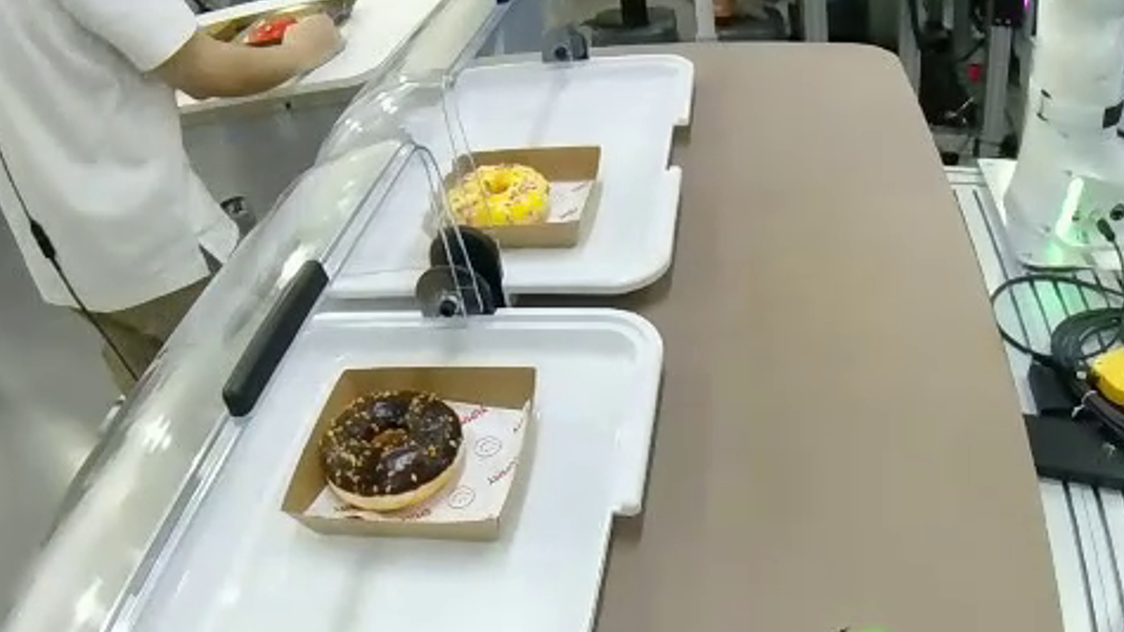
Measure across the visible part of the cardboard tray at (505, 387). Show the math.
Actual size ≈ 14.7 cm
Edge pixels: (304, 445), (528, 455)
Size in pixels = √((528 − 304)² + (455 − 445)²) = 224 px
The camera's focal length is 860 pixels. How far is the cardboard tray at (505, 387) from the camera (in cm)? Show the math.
Distance = focal length × actual size / size in pixels = 860 × 14.7 / 224 = 56.4 cm
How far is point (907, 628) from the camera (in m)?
0.422
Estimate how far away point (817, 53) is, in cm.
93.7
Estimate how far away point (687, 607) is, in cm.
45.7
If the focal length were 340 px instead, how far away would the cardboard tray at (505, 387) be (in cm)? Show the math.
Distance = focal length × actual size / size in pixels = 340 × 14.7 / 224 = 22.3 cm
